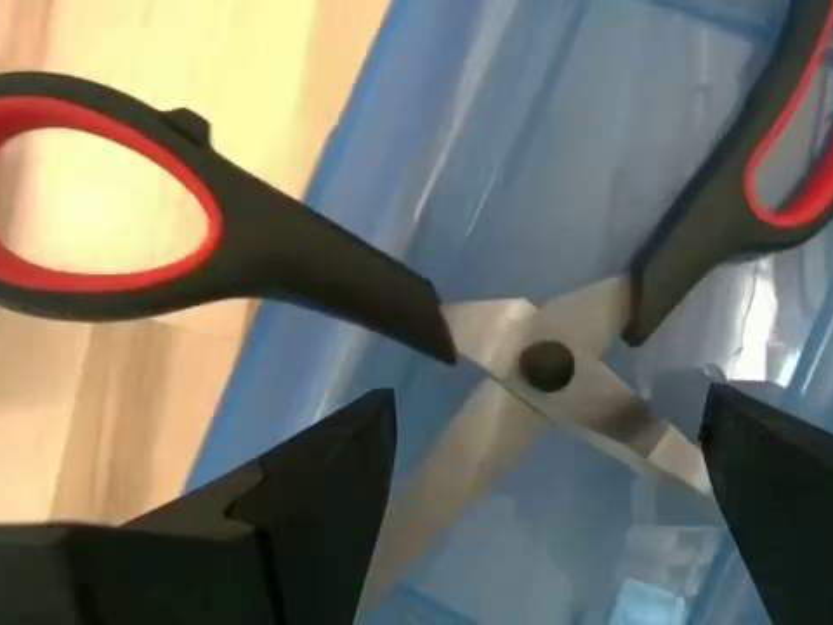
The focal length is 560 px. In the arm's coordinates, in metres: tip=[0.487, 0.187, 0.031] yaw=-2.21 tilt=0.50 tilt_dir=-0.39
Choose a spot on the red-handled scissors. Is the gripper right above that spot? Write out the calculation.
Red-handled scissors: pixel (542, 363)
Where the gripper would land: (553, 410)
Error right in the picture ≈ -0.003 m
Error up in the picture ≈ 0.009 m
Picture right, in the arm's axes = (cos(yaw), sin(yaw)) = (cos(-2.21), sin(-2.21)) = (-0.597, -0.803)
Picture up, in the arm's axes = (-sin(yaw), cos(yaw)) = (0.803, -0.597)
Move = error right × picture right + error up × picture up = -0.003 × (-0.597, -0.803) + 0.009 × (0.803, -0.597) = (0.009, -0.003) m
Target = tip + move = (0.487, 0.187) + (0.009, -0.003) = (0.496, 0.184) m
Length of the move = √(0.009² + (-0.003)²) = 0.009 m
Lined up (within 0.02 m)? 0.009 < 0.02, so yes
